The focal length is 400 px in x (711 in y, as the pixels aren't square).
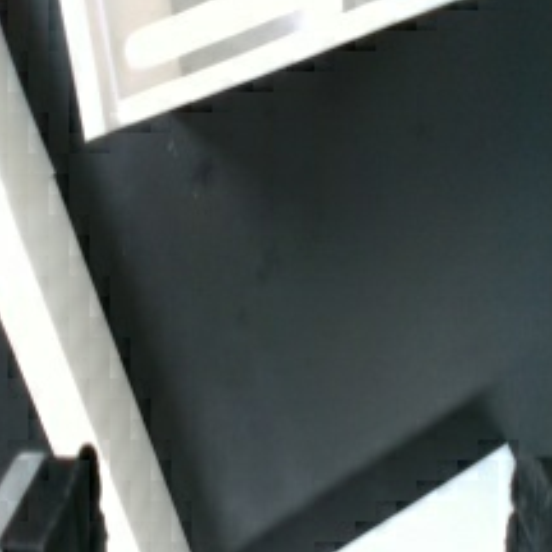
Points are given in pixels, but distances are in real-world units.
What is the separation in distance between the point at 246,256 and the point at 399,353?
0.07m

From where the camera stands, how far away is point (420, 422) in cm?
18.1

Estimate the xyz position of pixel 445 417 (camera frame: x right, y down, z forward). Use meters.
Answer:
(0.075, 0.035, 0.179)

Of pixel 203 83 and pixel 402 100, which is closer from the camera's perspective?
pixel 203 83

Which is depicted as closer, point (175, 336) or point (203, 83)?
point (203, 83)

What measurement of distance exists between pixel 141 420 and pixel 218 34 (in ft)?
0.41

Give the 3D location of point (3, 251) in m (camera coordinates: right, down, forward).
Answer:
(-0.108, -0.005, 0.160)

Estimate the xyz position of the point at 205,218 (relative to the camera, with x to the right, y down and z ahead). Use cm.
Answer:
(-3.1, -1.4, 17.8)

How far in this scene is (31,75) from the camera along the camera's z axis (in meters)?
0.18

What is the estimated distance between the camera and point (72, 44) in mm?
113

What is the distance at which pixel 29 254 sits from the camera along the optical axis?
0.16 meters

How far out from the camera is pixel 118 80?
117mm

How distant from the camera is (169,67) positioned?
0.386 ft

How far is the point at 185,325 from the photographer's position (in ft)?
0.61

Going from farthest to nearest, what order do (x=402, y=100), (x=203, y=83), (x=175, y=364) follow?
1. (x=175, y=364)
2. (x=402, y=100)
3. (x=203, y=83)

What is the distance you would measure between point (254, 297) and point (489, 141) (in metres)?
0.10

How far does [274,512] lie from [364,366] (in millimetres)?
61

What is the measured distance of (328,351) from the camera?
18.1cm

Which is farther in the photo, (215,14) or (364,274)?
(364,274)

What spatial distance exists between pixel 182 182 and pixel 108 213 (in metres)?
0.04

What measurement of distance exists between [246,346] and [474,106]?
0.361ft

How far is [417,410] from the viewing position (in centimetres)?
18.0

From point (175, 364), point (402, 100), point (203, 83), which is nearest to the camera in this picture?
point (203, 83)
